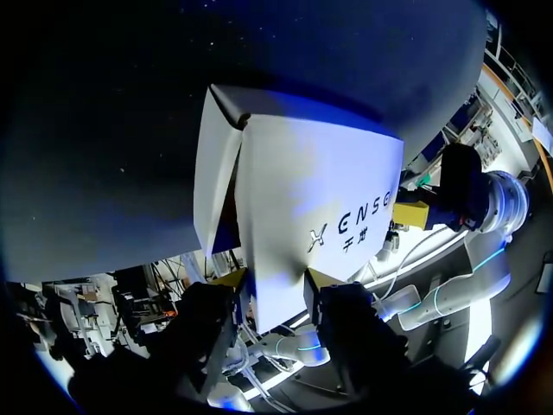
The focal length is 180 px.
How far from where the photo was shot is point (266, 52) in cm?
6.9

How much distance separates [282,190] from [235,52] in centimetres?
7.2

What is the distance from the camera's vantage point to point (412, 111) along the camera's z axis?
0.642ft

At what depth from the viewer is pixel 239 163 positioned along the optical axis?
0.071 metres

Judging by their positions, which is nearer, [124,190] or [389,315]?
[124,190]

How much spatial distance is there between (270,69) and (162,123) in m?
0.064

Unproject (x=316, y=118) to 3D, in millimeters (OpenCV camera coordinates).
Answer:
(19, -42, 82)

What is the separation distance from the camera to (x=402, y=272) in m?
4.008

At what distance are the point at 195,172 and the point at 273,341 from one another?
94.5 cm

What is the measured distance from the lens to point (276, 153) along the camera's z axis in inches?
2.80

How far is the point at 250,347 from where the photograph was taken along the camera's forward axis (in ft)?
2.726

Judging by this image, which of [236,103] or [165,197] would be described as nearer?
[236,103]

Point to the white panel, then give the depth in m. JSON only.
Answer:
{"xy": [302, 191], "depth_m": 0.091}

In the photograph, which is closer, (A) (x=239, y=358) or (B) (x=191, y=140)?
(B) (x=191, y=140)

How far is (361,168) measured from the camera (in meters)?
0.121

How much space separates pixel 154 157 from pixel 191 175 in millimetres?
34

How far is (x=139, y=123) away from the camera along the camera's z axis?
67mm

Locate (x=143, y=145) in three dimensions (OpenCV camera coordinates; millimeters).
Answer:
(-75, -32, 79)
